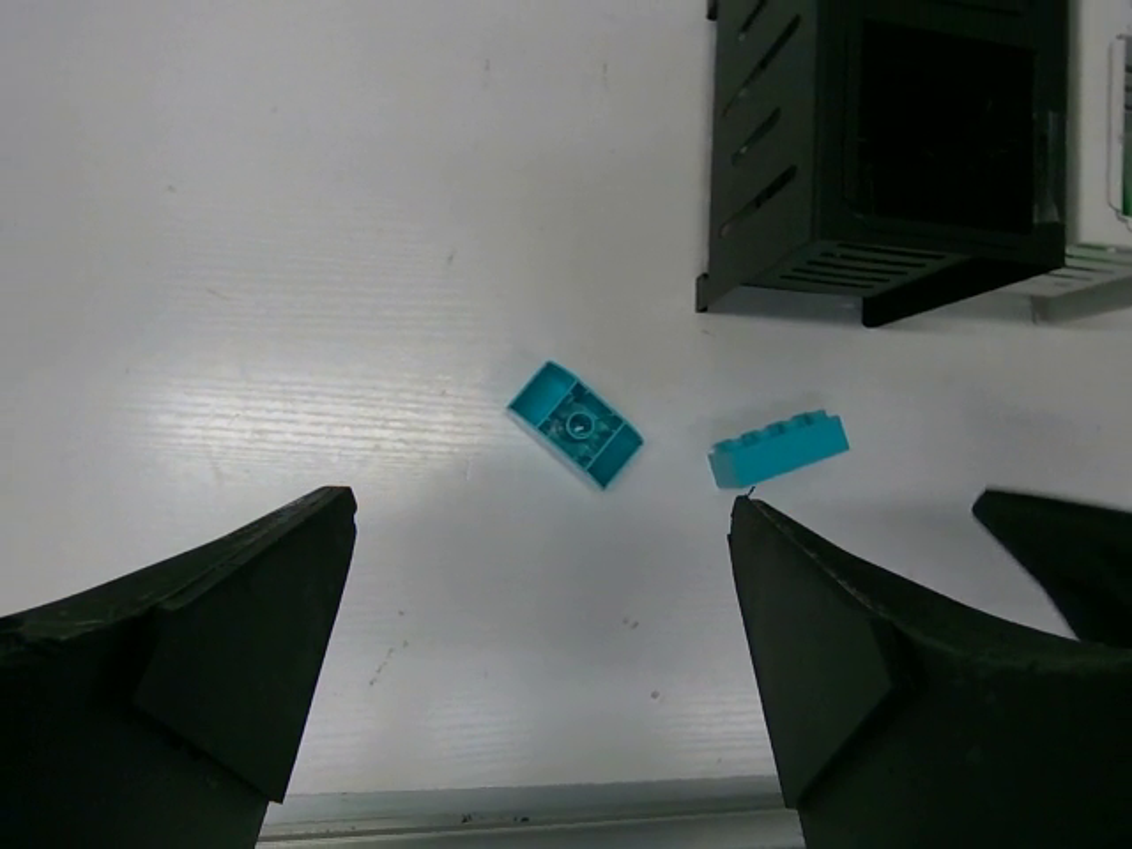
Relative to the short brick at (x=577, y=425), how far left/right, up/down and forward/back is the long thin brick at (x=779, y=448), using the camera's directions? Answer: right by 10.2 cm; down by 1.1 cm; forward by 2.1 cm
Suppose the fingers open to 1.2 cm. Is the long thin brick at (x=779, y=448) too wide to slip between them? Answer: yes
